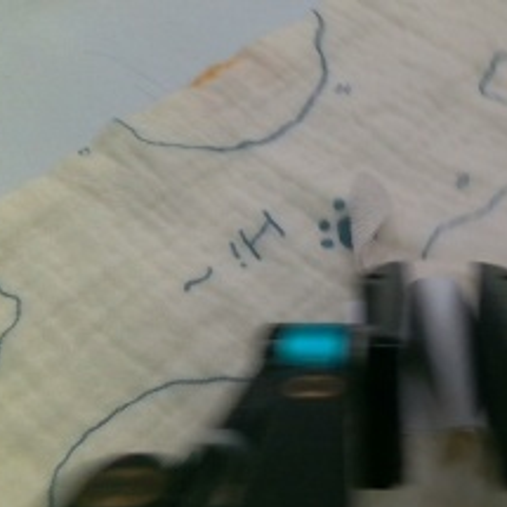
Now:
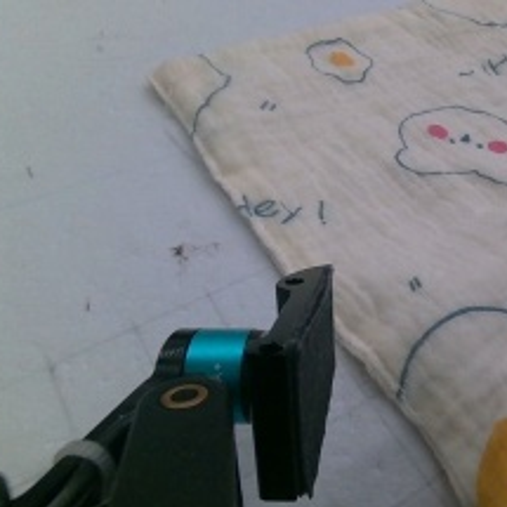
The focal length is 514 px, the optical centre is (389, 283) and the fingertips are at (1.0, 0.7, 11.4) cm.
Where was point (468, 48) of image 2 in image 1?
[206, 211]
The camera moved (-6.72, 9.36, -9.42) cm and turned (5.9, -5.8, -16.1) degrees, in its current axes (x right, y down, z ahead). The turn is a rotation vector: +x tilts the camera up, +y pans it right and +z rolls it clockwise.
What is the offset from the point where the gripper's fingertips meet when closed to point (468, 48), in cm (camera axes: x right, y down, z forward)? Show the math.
In image 1: (206, 211)
Lens distortion: small
Corrected for the turn = (206, 211) rotated by (-5.9, 5.8, 16.1) degrees = (283, 226)
Parallax in x = 283 − 468 = -185 px
Pixels from centre = 283 − 389 = -106 px
Depth = (focal length × move right − pixels from centre × move ahead) / parallax = (514 × (-6.72) − (-106) × (-9.42)) / (-185) = (-3454.08 − 998.52) / (-185) = -4452.6 / (-185) = 24.1 cm
Right of the camera = (x − centre x) × depth / focal length = (468 − 389) × 24.1 / 514 = 3.7 cm
Down from the camera = (y − centre y) × depth / focal length = (48 − 283) × 24.1 / 514 = -11.0 cm
Offset = (right, down, depth) − fingertips = (3.7, -11.0, 24.1) − (1.0, 0.7, 11.4) = (2.7, -11.7, 12.7) cm
Between the fingers? no
